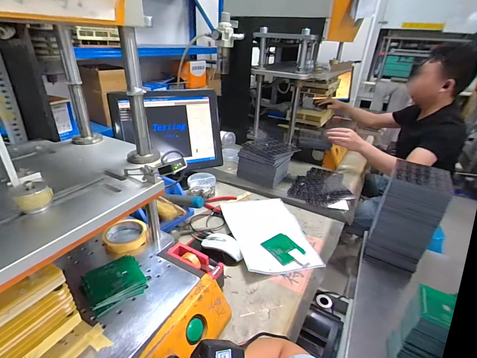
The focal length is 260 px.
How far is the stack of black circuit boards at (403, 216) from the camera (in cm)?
78.9
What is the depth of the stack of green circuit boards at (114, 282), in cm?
48.2
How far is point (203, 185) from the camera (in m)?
0.878
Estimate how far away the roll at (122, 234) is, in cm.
59.8
